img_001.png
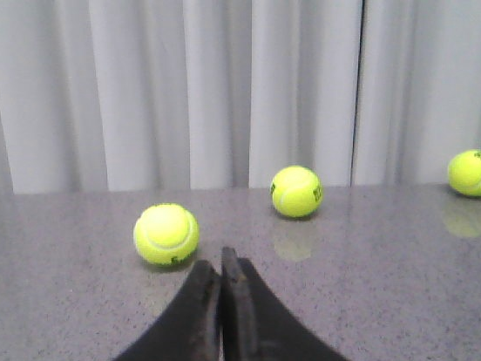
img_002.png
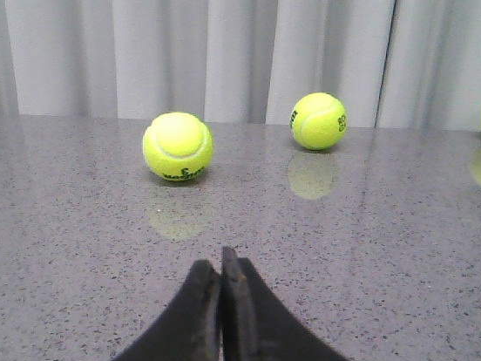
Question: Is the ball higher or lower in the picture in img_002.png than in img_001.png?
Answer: higher

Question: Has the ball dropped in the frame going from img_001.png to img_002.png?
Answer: no

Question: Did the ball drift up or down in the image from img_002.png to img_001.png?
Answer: down

